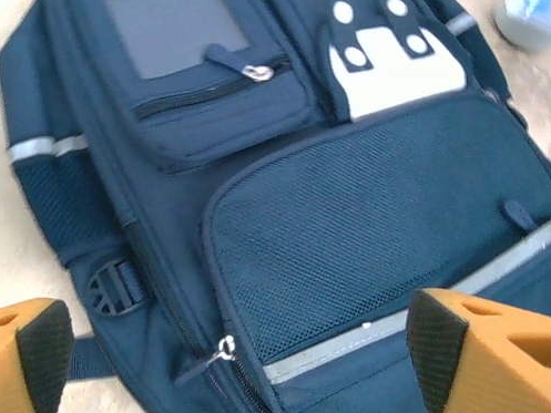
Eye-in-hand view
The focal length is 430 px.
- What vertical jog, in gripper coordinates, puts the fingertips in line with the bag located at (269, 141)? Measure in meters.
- Shift 0.035 m down.
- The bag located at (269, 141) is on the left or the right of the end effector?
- My answer: right.
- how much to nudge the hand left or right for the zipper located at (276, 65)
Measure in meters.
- I'd say 0.027 m right.
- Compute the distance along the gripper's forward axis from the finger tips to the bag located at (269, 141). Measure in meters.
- Roughly 0.168 m.
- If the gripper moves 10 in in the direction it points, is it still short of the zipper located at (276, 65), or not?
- No.
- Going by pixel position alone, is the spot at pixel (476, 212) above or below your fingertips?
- In the image, the spot at pixel (476, 212) is above the fingertips.
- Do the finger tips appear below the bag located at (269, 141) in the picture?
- Yes.
